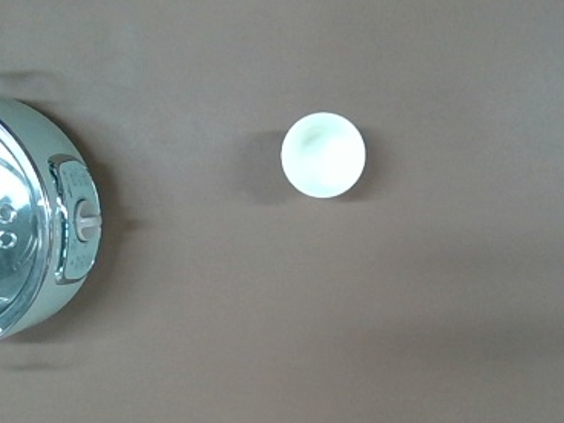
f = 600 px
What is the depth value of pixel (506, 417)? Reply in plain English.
Depth: 642 millimeters.

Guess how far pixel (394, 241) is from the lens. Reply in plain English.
It's 639 millimeters away.

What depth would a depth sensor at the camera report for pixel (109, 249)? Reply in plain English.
The camera is 654 millimeters from pixel (109, 249).

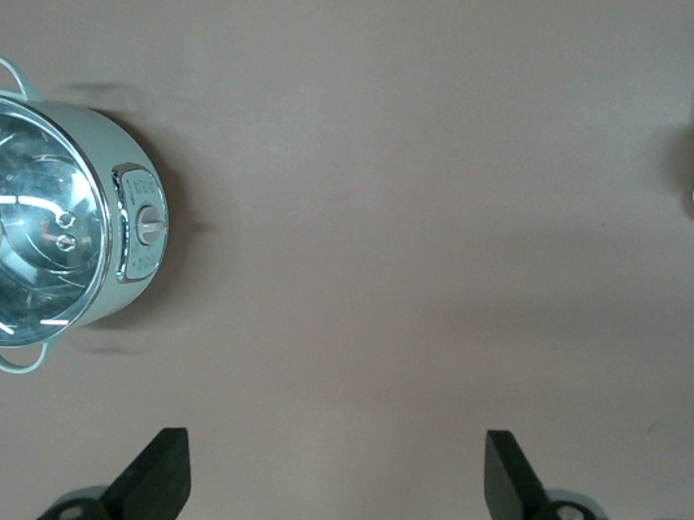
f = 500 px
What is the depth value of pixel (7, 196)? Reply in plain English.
Depth: 551 millimeters.

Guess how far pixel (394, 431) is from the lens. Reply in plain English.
It's 623 millimeters away.

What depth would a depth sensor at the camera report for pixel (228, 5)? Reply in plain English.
The camera is 559 millimeters from pixel (228, 5).

